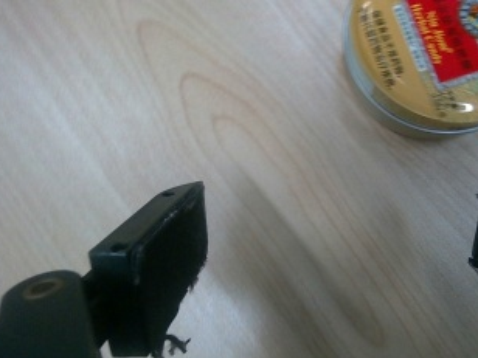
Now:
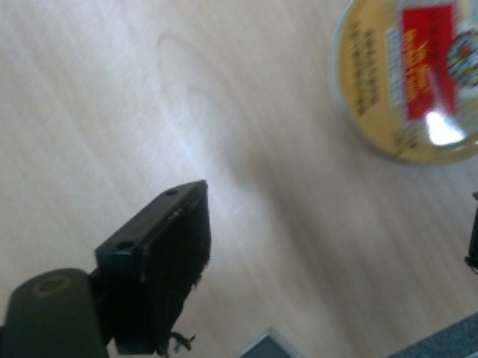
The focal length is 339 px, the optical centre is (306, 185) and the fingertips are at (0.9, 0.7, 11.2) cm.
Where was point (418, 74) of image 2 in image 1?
[436, 39]
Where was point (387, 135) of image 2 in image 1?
[424, 99]
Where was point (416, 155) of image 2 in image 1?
[462, 114]
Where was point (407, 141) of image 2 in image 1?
[447, 101]
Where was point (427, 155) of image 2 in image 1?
[473, 113]
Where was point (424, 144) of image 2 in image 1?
[466, 102]
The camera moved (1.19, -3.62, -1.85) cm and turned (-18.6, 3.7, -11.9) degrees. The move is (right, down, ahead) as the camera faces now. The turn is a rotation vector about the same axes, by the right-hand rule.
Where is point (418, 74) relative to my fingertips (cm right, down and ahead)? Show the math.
In image 1: (436, 39)
Lens distortion: small
Corrected for the turn = (436, 39) rotated by (18.6, -3.7, 11.9) degrees = (480, -74)
Parallax in y = -74 − 74 = -148 px
Pixels from centre = -74 − 185 = -259 px
Depth = (focal length × move down − pixels from centre × move ahead) / parallax = (339 × (-3.62) − (-259) × (-1.85)) / (-148) = (-1227.18 − 479.15) / (-148) = -1706.33 / (-148) = 11.5 cm
Right of the camera = (x − centre x) × depth / focal length = (418 − 306) × 11.5 / 339 = 3.8 cm
Down from the camera = (y − centre y) × depth / focal length = (74 − 185) × 11.5 / 339 = -3.8 cm
From the fingertips = (right, down, depth) − fingertips = (3.8, -3.8, 11.5) − (0.9, 0.7, 11.2) = (2.9, -4.5, 0.3) cm
Is that point where the fingertips would close? no
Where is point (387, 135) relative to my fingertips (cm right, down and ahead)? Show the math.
In image 1: (424, 99)
Lens distortion: small
Corrected for the turn = (424, 99) rotated by (18.6, -3.7, 11.9) degrees = (443, 0)
Parallax in y = 0 − 135 = -135 px
Pixels from centre = 0 − 185 = -185 px
Depth = (focal length × move down − pixels from centre × move ahead) / parallax = (339 × (-3.62) − (-185) × (-1.85)) / (-135) = (-1227.18 − 342.25) / (-135) = -1569.43 / (-135) = 11.6 cm
Right of the camera = (x − centre x) × depth / focal length = (387 − 306) × 11.6 / 339 = 2.8 cm
Down from the camera = (y − centre y) × depth / focal length = (135 − 185) × 11.6 / 339 = -1.7 cm
From the fingertips = (right, down, depth) − fingertips = (2.8, -1.7, 11.6) − (0.9, 0.7, 11.2) = (1.9, -2.4, 0.4) cm
Is that point where the fingertips would close? no
